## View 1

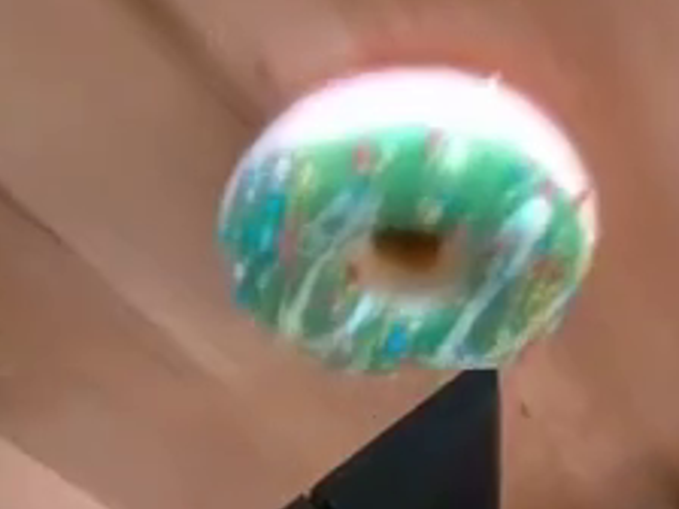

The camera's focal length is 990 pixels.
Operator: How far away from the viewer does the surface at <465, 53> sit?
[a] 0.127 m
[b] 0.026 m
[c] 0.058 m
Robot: a
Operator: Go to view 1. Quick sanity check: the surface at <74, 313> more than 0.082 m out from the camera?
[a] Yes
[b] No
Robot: a
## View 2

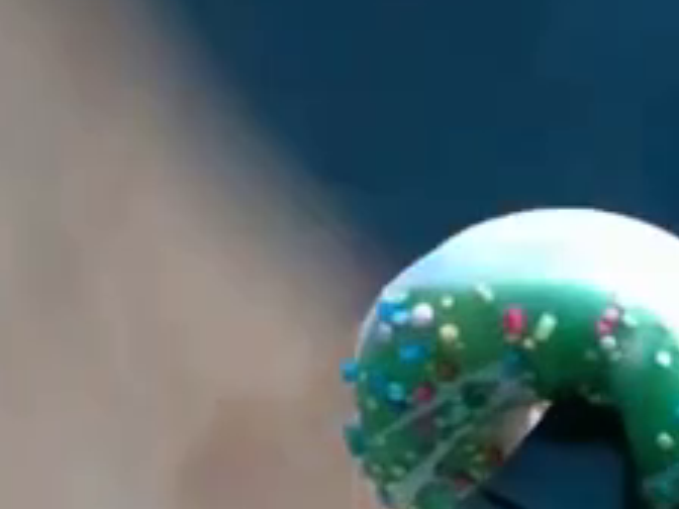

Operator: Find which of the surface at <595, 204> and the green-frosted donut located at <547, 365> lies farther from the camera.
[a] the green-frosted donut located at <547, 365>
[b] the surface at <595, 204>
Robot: b
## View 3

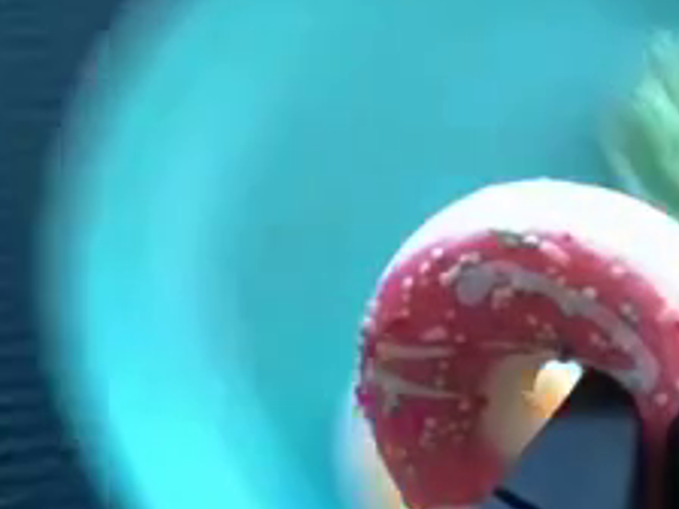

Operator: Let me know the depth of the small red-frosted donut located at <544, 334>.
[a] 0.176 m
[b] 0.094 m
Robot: b
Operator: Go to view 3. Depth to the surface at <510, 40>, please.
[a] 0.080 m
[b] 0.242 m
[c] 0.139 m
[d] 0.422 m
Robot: b
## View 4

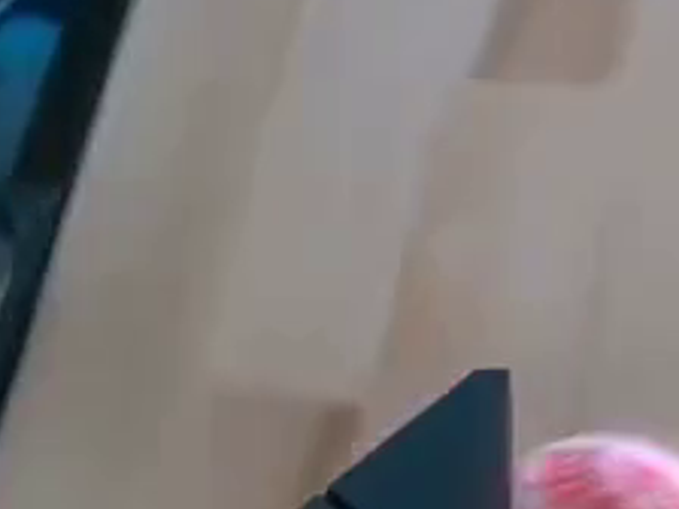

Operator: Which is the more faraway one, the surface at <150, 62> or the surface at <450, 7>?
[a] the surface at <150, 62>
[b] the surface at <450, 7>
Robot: a
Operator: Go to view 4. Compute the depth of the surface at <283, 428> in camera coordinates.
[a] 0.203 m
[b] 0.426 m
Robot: a
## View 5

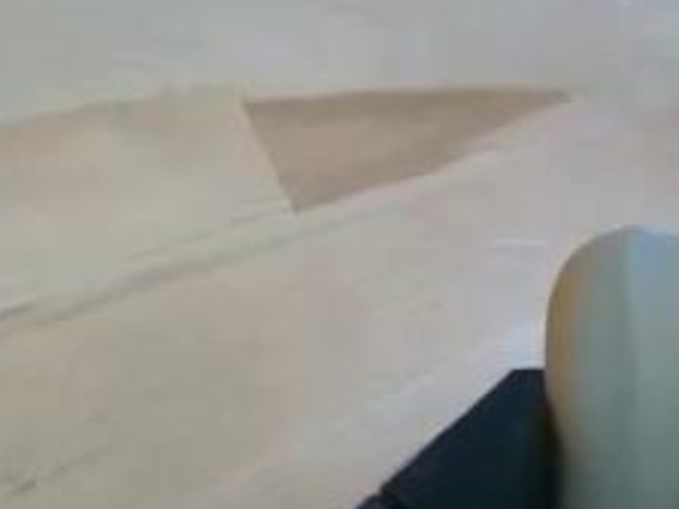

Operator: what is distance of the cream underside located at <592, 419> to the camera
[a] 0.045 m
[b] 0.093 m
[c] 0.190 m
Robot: b
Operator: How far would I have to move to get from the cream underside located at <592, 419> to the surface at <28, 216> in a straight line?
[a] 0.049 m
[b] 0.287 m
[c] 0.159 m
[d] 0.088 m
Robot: c
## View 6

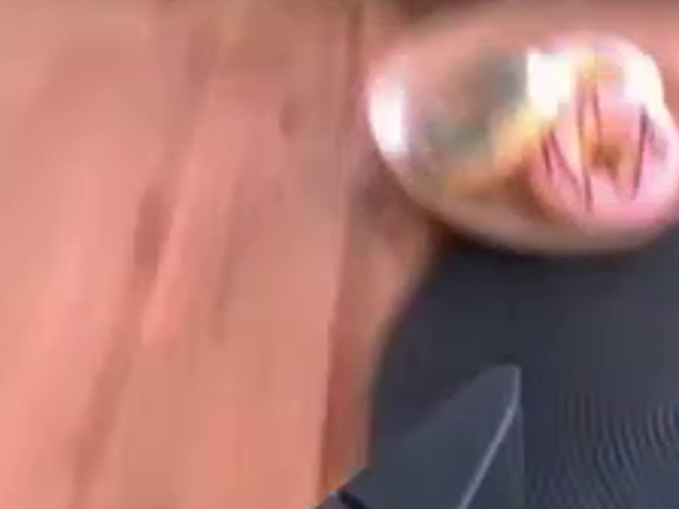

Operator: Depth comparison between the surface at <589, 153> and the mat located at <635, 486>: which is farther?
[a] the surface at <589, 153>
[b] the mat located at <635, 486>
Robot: a
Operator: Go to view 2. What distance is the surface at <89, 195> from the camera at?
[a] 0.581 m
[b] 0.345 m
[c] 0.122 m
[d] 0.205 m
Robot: d
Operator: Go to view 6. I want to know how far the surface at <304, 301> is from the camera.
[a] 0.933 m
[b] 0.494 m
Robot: b
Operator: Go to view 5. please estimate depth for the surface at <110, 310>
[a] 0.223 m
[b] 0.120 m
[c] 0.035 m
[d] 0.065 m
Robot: a
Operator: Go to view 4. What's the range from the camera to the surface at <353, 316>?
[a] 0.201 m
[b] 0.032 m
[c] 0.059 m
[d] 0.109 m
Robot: a
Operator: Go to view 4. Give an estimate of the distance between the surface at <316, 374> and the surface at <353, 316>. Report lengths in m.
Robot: 0.013 m.
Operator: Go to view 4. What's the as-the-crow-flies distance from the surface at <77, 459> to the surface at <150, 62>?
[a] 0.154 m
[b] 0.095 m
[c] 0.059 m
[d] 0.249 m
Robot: b
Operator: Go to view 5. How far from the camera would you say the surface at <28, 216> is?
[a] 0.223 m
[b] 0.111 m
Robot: a
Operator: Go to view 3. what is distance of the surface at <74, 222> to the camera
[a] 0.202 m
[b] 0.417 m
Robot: a
